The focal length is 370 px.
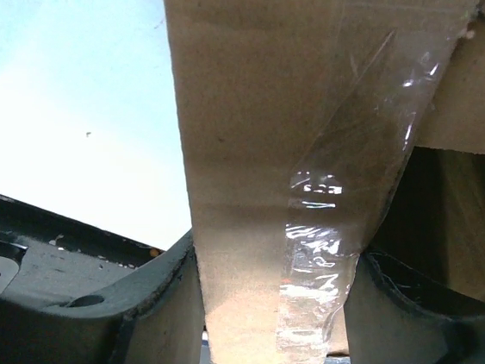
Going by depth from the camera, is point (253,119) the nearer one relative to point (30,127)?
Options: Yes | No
Yes
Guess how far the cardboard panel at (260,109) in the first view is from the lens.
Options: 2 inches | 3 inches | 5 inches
3 inches
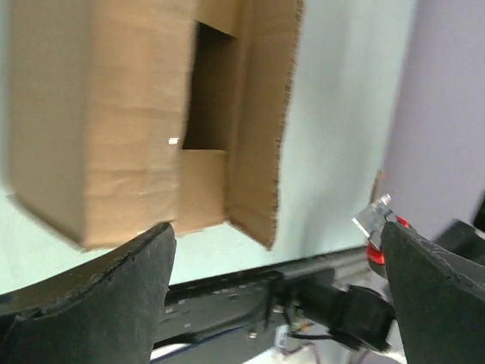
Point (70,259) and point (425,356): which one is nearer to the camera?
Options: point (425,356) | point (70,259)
point (425,356)
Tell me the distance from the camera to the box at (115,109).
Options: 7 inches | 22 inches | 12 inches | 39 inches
7 inches
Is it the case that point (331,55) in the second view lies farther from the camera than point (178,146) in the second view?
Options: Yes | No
Yes
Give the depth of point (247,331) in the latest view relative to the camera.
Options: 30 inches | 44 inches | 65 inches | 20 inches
20 inches
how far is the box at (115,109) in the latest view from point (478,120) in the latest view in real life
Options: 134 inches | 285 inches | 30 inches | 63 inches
30 inches
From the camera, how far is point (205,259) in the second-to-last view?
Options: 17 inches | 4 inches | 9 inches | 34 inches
4 inches
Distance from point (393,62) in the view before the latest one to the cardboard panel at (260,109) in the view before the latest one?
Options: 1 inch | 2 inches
1 inch
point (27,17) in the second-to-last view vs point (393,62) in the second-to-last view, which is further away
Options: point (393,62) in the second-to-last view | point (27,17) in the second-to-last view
point (27,17) in the second-to-last view
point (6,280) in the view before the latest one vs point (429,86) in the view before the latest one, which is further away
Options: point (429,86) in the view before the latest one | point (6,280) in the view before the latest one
point (6,280) in the view before the latest one
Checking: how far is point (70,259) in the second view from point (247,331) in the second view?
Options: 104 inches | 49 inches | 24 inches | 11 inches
11 inches
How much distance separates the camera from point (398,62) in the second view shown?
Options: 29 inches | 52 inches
29 inches
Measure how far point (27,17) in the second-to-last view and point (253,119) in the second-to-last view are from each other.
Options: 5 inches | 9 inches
5 inches
